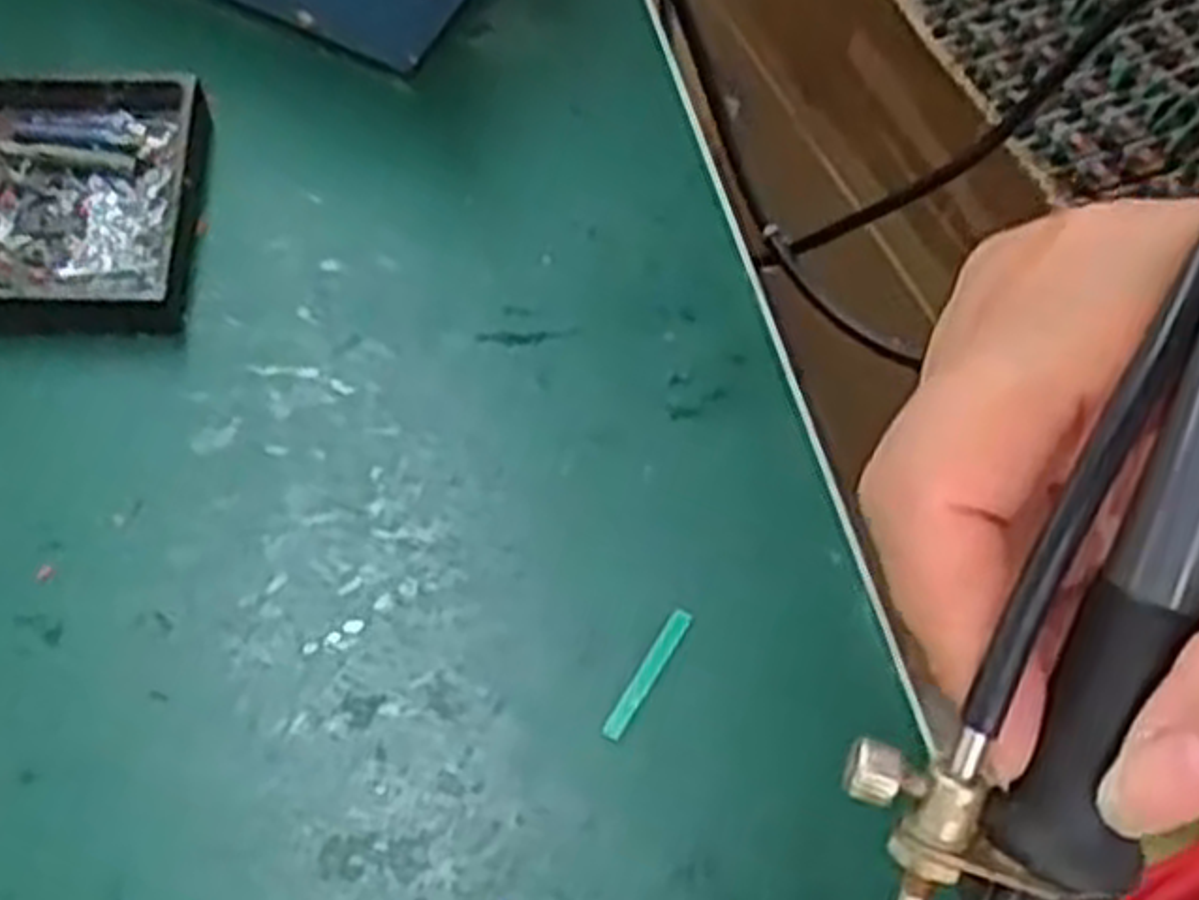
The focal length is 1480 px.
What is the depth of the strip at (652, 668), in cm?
34.6
